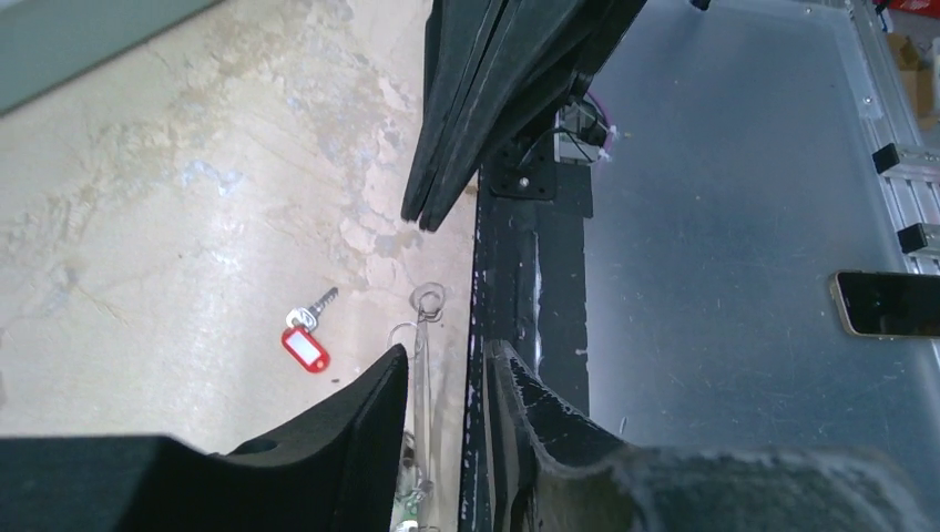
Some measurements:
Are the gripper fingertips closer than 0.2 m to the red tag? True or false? false
